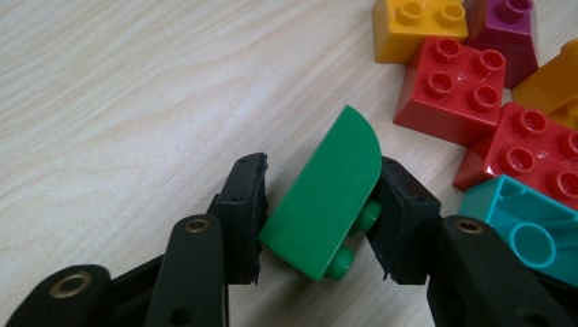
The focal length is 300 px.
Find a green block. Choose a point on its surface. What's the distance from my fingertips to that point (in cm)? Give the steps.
Where the fingertips would meet: pixel (314, 183), depth ≈ 11.4 cm
Green block: pixel (326, 210), depth ≈ 8.0 cm
Ahead = object depth − fingertip depth = 8.0 − 11.4 = -3.4 cm
Right of the fingertips ≈ 0.1 cm
Down from the fingertips ≈ 0.5 cm
Total distance = √(ahead² + right² + down²) = √((-3.4)² + 0.1² + 0.5²) = 3.4 cm
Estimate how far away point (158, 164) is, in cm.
11.7
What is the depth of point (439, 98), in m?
0.106
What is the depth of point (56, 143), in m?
0.118
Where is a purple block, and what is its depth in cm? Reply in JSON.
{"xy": [500, 18], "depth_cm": 10.7}
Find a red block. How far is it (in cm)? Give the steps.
Location: (450, 96)
Edge pixels: (441, 137), (465, 47)
Size in pixels = √((465 − 441)² + (137 − 47)²) = 93 px
Actual size ≈ 3.5 cm
Depth = focal length × actual size / size in pixels = 300 × 3.5 / 93 = 11.3 cm
